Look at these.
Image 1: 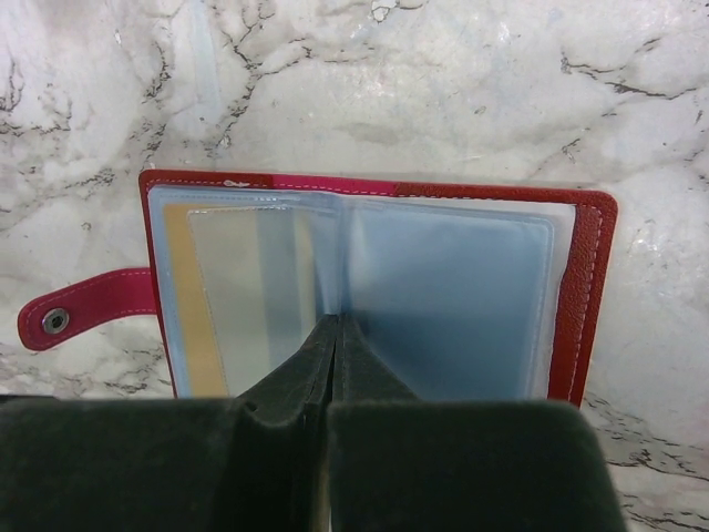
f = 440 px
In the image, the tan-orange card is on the left.
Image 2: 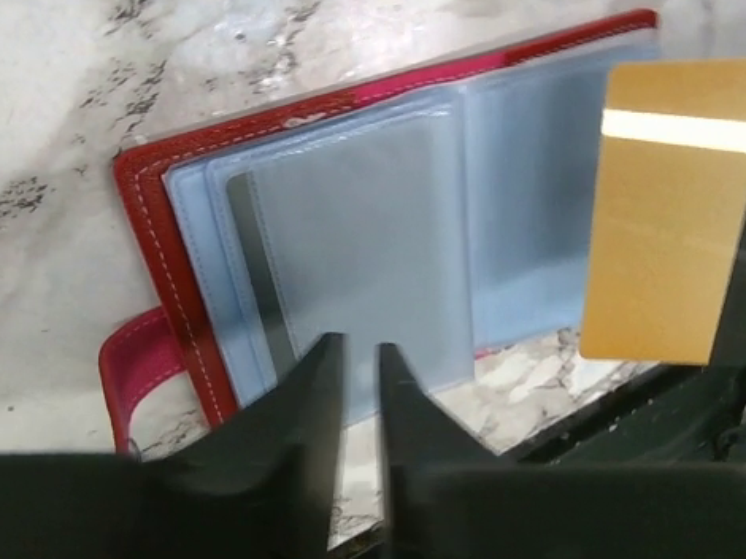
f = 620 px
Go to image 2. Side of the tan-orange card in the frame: right.
